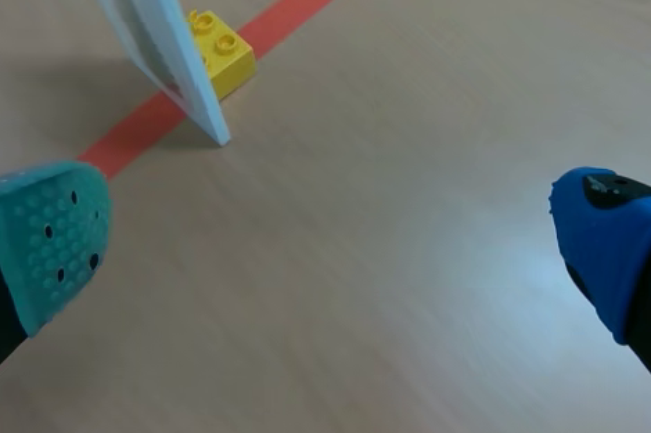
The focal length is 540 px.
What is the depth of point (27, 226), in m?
0.09
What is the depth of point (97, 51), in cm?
26.4
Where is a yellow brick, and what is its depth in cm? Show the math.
Pixel: (227, 56)
Edge pixels: (209, 12), (239, 85)
Apparent span = sqrt((239 - 209)^2 + (85 - 12)^2) = 79 px
Physical span: about 3.5 cm
Distance from the camera = focal length * physical span / apparent span = 540 * 3.5 / 79 = 23.9 cm
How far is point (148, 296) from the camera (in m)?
0.22
